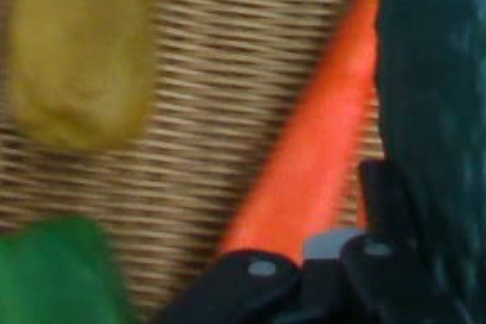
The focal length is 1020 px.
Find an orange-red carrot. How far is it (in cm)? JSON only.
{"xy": [296, 195], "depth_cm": 36.7}
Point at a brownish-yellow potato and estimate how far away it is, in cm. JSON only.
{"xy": [82, 41], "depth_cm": 36.3}
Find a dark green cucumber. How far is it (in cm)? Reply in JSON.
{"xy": [469, 17], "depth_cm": 15.1}
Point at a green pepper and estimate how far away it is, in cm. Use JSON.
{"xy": [36, 306], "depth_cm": 32.5}
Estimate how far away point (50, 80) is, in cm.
36.0
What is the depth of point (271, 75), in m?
0.410
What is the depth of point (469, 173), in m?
0.147
